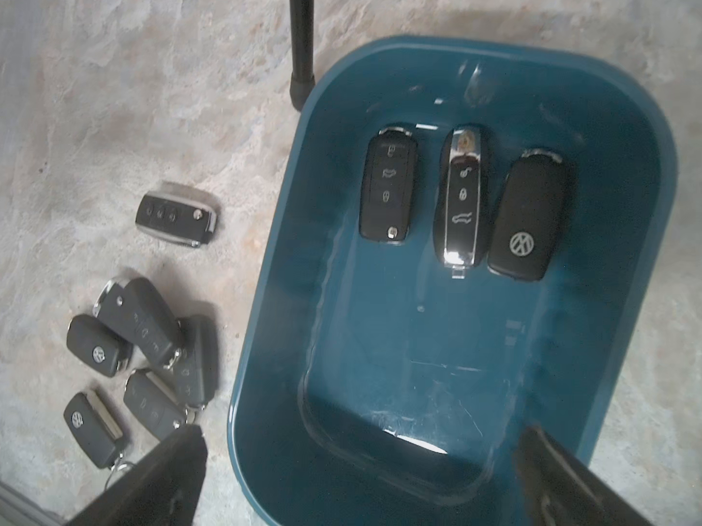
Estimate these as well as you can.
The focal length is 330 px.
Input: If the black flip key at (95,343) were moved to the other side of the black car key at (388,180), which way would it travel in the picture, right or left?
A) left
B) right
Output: B) right
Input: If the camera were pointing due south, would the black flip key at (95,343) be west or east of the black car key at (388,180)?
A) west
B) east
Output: B) east
